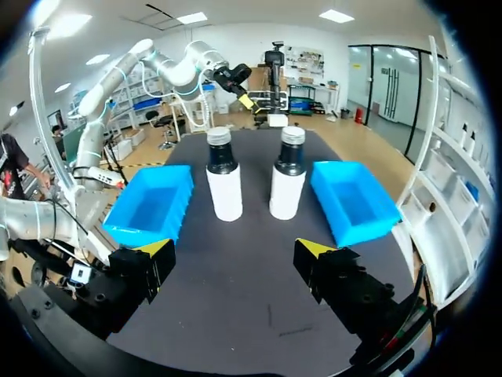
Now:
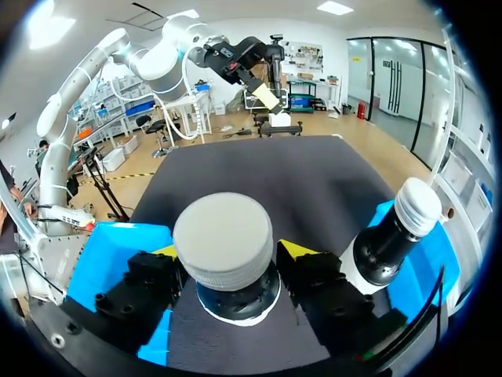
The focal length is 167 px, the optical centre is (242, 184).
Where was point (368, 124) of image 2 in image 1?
[365, 128]
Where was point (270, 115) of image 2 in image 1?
[269, 116]
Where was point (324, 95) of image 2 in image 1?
[323, 99]
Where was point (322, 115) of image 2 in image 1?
[321, 118]
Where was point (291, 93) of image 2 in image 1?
[291, 96]
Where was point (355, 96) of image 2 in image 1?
[355, 101]
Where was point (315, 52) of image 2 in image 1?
[317, 57]
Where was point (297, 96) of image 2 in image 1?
[297, 99]
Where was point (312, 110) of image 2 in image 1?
[311, 113]
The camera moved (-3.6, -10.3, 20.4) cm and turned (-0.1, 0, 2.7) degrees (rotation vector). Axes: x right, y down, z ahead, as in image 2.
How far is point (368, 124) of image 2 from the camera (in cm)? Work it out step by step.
Same point in image 1: (365, 128)
Lens distortion: too large to triangulate
Depth by eye ≈ 272.0 cm
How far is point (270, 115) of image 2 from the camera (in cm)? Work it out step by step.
Same point in image 1: (269, 116)
Lens distortion: small
With the camera's turn undone = (269, 116) rotated by (0.1, 0, -2.7) degrees = (266, 114)
Disparity in x = 266 - 270 = -4 px, too small to triangulate
Depth by eye ≈ 227.1 cm
